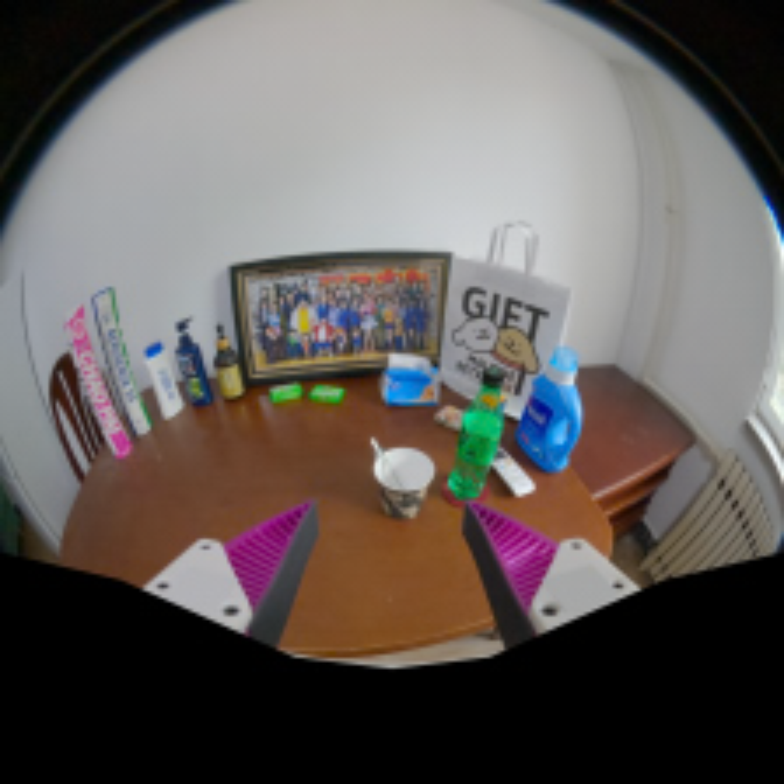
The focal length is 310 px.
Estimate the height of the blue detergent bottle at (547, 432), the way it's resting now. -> 22.8 cm
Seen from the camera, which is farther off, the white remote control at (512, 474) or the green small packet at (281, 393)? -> the green small packet
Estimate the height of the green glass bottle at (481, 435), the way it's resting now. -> 23.7 cm
